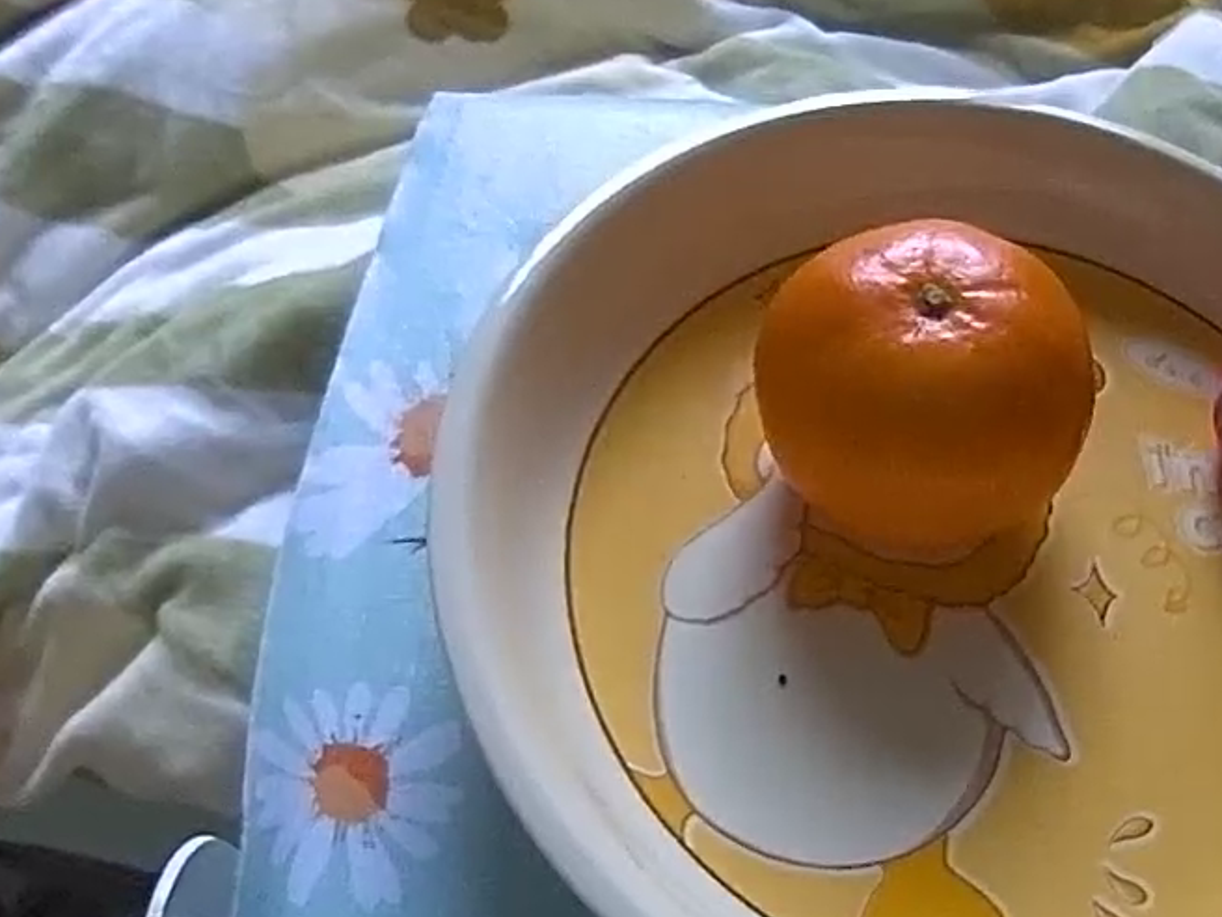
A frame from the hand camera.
Is the width of the orange at pixel column 923, row 360 over 0.026 meters?
=> yes
From the orange at pixel column 923, row 360, in which camera directions and by how much does the white plate at pixel column 779, row 183 lie? Left/right, up/down, forward/back please. [metres] Positive means right and up and forward.
=> (-0.019, +0.049, +0.054)
